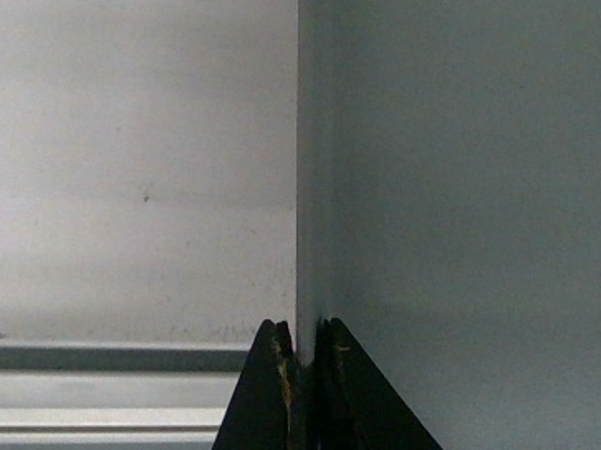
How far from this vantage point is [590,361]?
118 mm

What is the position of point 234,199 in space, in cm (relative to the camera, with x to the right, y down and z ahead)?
(-2.0, -0.8, 20.2)

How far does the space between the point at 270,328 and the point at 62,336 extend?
0.369 feet

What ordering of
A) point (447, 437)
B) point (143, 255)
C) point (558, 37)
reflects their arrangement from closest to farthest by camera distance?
point (447, 437) → point (558, 37) → point (143, 255)

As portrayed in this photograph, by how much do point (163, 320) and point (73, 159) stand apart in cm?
5.4

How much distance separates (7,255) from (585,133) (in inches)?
5.75

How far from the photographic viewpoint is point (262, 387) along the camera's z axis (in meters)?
0.082

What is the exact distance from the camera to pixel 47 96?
0.637ft

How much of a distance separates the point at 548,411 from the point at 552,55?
63 mm

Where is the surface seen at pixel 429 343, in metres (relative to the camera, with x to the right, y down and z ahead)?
(0.020, 0.019, 0.110)

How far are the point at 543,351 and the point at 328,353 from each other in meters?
0.045

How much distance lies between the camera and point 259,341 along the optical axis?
0.090m

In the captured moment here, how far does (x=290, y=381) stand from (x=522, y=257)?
2.03 inches

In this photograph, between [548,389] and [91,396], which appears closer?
[548,389]

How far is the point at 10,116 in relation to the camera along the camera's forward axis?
0.624 feet

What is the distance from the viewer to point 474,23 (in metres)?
0.122

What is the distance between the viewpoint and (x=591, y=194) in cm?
12.5

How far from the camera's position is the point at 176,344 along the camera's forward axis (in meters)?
0.195

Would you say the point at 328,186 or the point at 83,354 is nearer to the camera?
the point at 328,186

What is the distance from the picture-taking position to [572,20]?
0.424 ft

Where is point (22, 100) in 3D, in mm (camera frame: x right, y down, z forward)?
(-83, -37, 192)

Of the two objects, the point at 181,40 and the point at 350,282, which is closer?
the point at 350,282

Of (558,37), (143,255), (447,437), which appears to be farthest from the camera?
(143,255)
